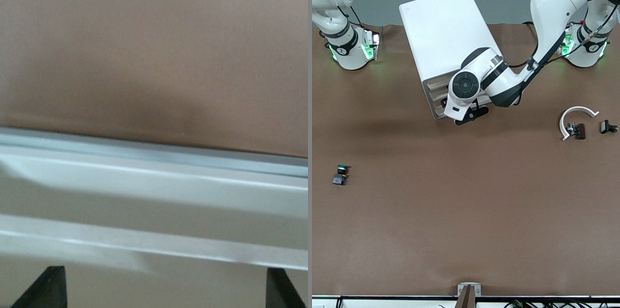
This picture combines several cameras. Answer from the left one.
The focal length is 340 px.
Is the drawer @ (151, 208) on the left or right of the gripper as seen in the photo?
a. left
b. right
a
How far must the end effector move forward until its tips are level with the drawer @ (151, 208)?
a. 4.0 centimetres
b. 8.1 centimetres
b
